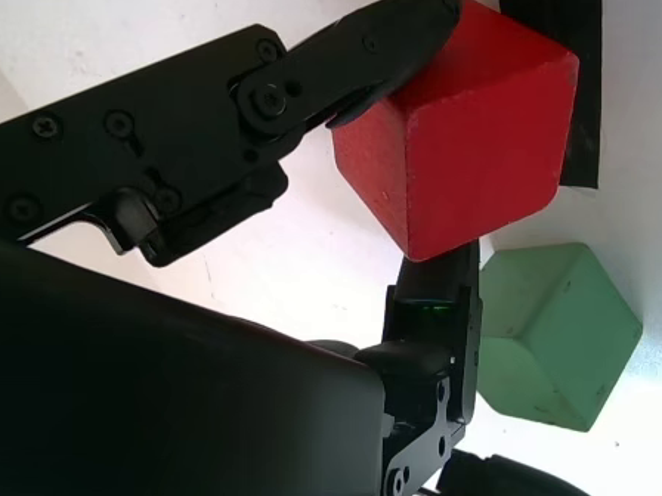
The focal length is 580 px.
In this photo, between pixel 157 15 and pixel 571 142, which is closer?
pixel 571 142

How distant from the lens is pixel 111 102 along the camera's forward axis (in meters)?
0.079

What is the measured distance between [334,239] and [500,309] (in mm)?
139

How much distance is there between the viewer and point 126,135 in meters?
0.080

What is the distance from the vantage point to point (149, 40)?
0.318 metres

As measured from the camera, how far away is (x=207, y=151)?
0.087 metres

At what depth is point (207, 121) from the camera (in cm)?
8.7

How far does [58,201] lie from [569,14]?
0.452 feet

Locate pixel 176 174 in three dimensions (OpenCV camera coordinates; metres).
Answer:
(-0.022, -0.011, 0.084)

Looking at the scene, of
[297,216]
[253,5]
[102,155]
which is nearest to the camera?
[102,155]

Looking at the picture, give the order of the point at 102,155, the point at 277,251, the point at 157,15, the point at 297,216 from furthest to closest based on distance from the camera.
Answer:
the point at 277,251, the point at 297,216, the point at 157,15, the point at 102,155

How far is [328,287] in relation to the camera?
0.396m

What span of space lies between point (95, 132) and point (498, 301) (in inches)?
6.94

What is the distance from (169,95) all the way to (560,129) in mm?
94

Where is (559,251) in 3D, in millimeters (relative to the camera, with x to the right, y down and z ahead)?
(85, 1, 217)

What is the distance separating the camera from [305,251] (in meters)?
0.379

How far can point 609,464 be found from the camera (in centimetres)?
30.7

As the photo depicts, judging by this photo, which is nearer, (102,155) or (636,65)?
(102,155)

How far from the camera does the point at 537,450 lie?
34.9cm

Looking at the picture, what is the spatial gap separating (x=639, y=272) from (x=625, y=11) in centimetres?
9.6

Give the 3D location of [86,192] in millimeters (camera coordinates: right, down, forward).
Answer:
(-32, -7, 77)

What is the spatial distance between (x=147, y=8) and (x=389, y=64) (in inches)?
9.42
